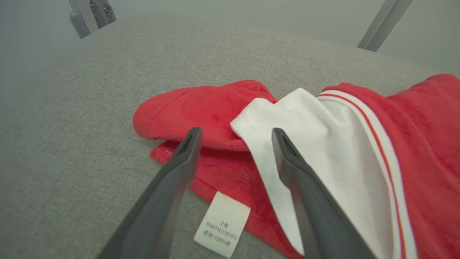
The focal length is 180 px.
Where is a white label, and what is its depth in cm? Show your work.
Location: (221, 223)
Edges: (205, 215), (241, 234)
Span in pixels = √((241 - 205)² + (234 - 215)²) = 41 px
Real span ≈ 2.7 cm
Distance from the camera = focal length × real span / span in pixels = 180 × 2.7 / 41 = 11.9 cm
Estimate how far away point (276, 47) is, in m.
0.274
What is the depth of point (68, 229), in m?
0.113
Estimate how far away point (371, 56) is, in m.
0.299
